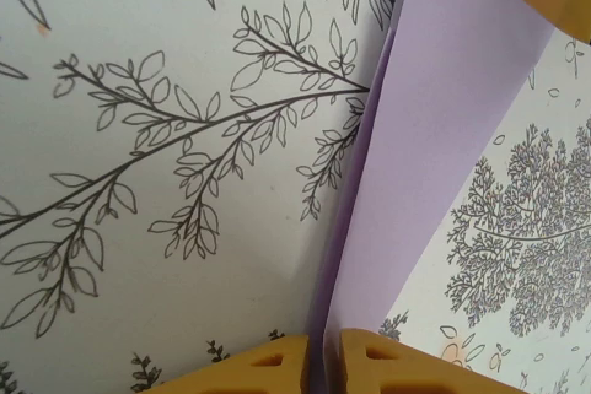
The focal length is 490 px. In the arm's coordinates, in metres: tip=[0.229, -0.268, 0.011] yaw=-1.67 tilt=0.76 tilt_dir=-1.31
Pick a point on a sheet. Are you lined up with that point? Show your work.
Sheet: at (447, 65)
Spot straight below the gripper: (318, 352)
Error right in the picture ≈ 0.039 m
Error up in the picture ≈ 0.055 m
Picture right, in the arm's axes = (cos(yaw), sin(yaw)) = (cos(-1.67), sin(-1.67)) = (-0.099, -0.995)
Picture up, in the arm's axes = (-sin(yaw), cos(yaw)) = (0.995, -0.099)
Move = error right * picture right + error up * picture up = 0.039 * (-0.099, -0.995) + 0.055 * (0.995, -0.099) = (0.051, -0.044) m
Goal = tip + move = (0.229, -0.268) + (0.051, -0.044) = (0.280, -0.312) m
Distance to move = sqrt(0.051^2 + (-0.044)^2) = 0.067 m
Lined up (within 0.02 m)? 0.067 >= 0.02, so no
